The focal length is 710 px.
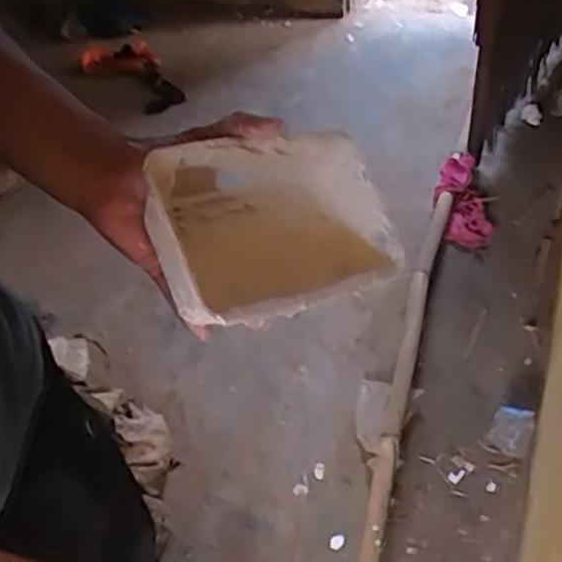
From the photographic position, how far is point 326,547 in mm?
1258

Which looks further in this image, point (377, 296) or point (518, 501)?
point (377, 296)

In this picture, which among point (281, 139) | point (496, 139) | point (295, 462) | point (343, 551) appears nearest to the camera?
point (281, 139)

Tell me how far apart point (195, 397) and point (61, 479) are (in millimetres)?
813

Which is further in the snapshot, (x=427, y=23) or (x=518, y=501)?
(x=427, y=23)

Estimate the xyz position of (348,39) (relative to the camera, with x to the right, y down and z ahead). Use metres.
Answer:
(0.211, -0.755, 2.231)

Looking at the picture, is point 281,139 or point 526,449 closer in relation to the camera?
point 281,139

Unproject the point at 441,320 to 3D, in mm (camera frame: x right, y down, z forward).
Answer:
(366, 90, 1606)

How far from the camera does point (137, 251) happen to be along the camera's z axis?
19.39 inches

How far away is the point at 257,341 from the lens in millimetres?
1583

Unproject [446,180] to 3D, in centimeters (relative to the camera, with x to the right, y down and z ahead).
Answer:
(41.0, -24.7, 174.6)

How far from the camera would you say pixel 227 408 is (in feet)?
4.853

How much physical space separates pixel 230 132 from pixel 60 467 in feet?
1.265

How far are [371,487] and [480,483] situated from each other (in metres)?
0.216

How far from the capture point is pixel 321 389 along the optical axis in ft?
4.887

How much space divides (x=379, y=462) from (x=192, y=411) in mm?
407

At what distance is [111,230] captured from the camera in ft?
1.608

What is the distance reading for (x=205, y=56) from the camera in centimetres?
232.7

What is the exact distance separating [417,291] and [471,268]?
18.9cm

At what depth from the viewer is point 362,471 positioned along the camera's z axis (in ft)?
4.352

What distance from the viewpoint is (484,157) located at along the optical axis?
1.917 metres

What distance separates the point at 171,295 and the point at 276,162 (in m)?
0.121

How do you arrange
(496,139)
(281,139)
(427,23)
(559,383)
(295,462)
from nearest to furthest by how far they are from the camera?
(281,139), (559,383), (295,462), (496,139), (427,23)
